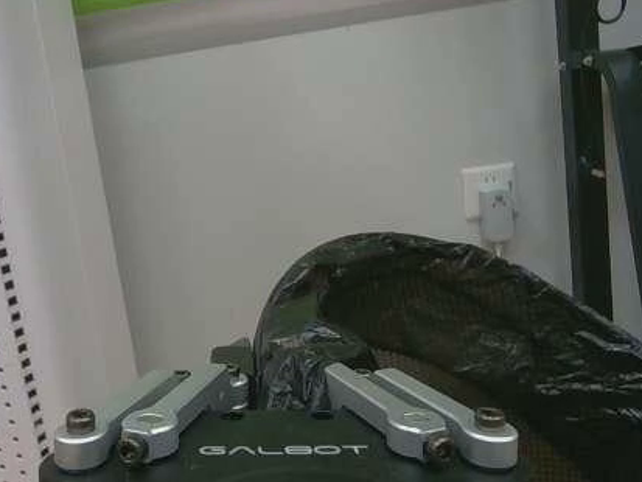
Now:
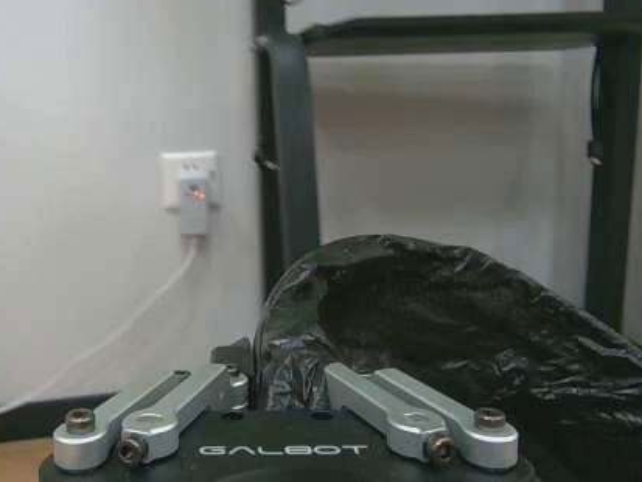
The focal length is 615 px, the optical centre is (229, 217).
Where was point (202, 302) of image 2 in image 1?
hidden
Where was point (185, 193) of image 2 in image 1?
[490, 204]
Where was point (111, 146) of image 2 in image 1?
[415, 166]
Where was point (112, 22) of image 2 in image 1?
[414, 56]
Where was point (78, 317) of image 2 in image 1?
hidden
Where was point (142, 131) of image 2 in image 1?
[443, 150]
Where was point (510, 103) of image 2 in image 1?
out of view
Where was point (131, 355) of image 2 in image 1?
hidden
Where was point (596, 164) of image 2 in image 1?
out of view
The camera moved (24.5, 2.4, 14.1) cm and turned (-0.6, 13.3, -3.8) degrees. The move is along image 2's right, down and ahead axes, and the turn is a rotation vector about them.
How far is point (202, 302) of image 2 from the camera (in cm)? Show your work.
Match in image 1: hidden, so can't triangulate
Estimated depth ≈ 96.9 cm
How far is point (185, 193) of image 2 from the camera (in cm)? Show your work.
Match in image 1: (490, 204)
Lens distortion: small
Corrected for the turn = (490, 204) rotated by (0.6, -13.3, 3.8) degrees = (335, 210)
Shift in x = 335 − 185 = 150 px
Pixels from centre = 335 − 229 = 106 px
Depth = (focal length × move right − pixels from centre × move ahead) ÷ shift = (615 × 24.5 − 106 × 14.1) ÷ 150 = (15067.5 − 1494.6) ÷ 150 = 13572.9 ÷ 150 = 90.5 cm
